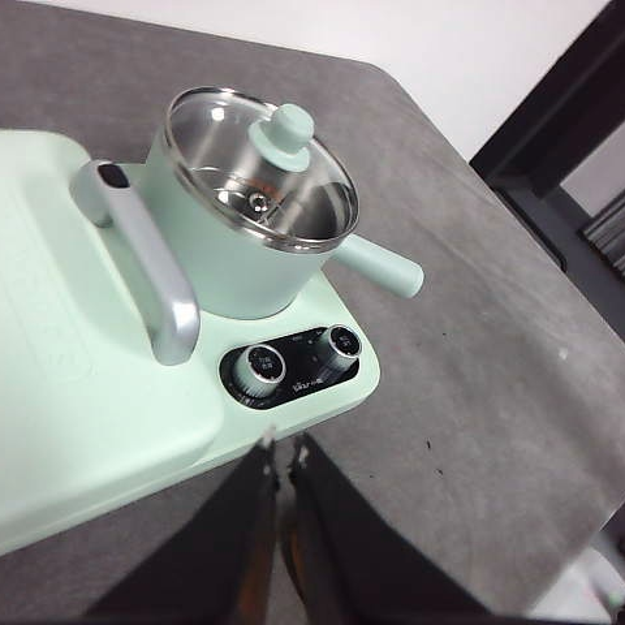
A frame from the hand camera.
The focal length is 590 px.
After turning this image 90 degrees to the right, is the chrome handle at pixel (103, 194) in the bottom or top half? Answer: top
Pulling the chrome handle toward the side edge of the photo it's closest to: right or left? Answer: left
